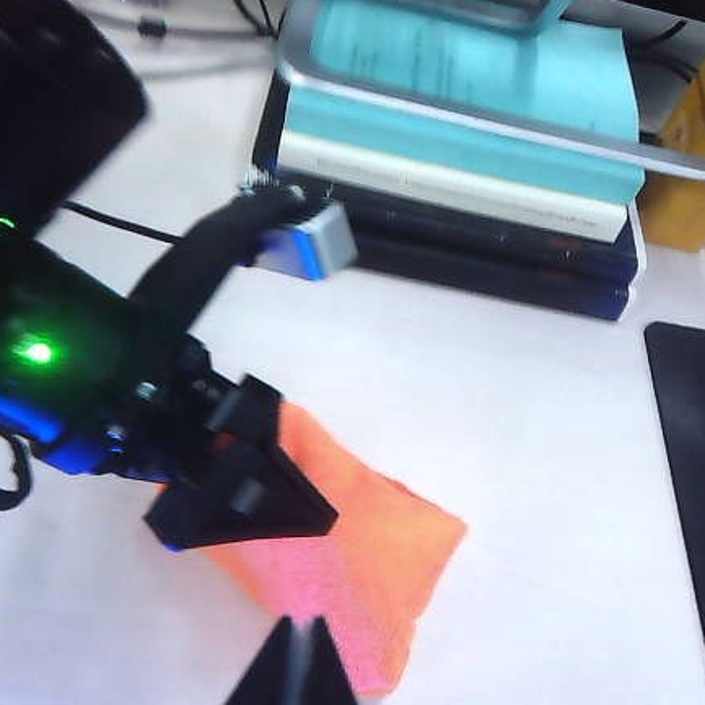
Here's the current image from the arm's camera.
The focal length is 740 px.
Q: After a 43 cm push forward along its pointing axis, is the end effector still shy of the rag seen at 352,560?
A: no
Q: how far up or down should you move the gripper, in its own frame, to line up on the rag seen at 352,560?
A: 22.4 cm down
